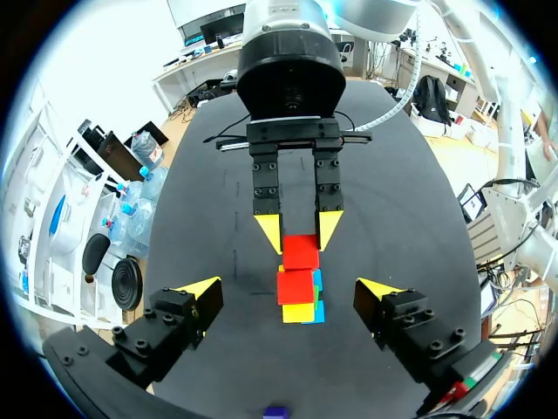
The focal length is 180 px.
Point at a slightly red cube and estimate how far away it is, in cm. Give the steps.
Pixel: (301, 253)
Opposite edges: (282, 252), (318, 252)
Apparent span = 318 - 282 = 36 px
Physical span ~ 3.2 cm
Distance = focal length * physical span / apparent span = 180 * 3.2 / 36 = 16.0 cm
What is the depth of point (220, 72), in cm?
218.7
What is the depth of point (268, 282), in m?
0.264
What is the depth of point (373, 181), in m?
0.319
